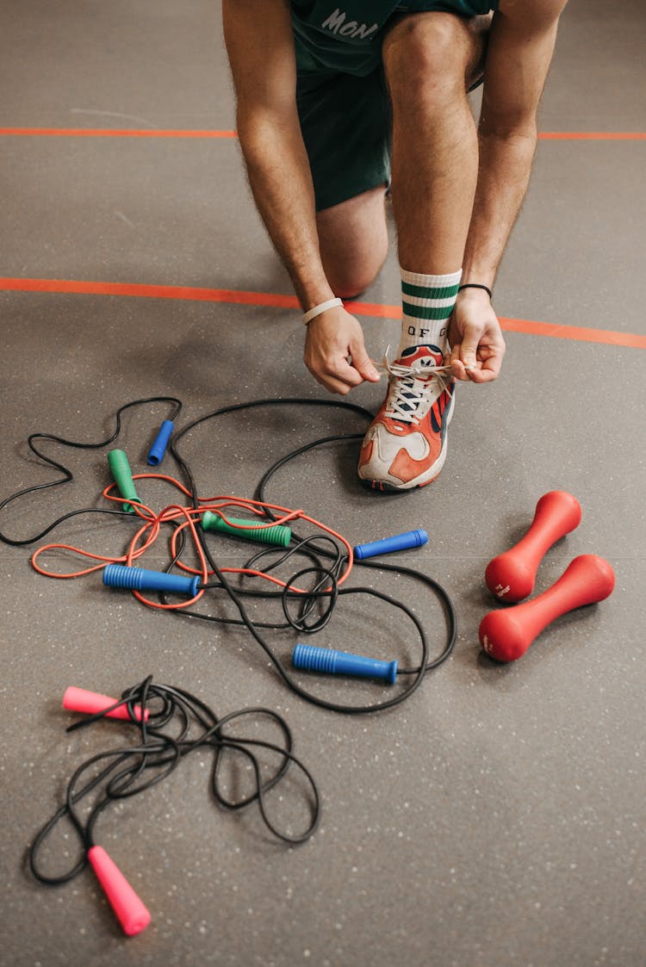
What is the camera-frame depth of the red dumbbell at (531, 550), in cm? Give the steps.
Edges: (574, 497), (495, 598)
Physical span parallel to the image plane ≈ 17.1 cm
Span in pixels = √((574 − 495)² + (598 − 497)²) = 128 px
Focal length ≈ 740 px
Distance = focal length × physical span ÷ span in pixels = 740 × 17.1 ÷ 128 = 98.9 cm
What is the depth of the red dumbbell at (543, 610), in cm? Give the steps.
Edges: (483, 650), (608, 563)
Physical span parallel to the image plane ≈ 18.9 cm
Span in pixels = √((608 − 483)² + (650 − 563)²) = 152 px
Distance = focal length × physical span ÷ span in pixels = 740 × 18.9 ÷ 152 = 92.0 cm
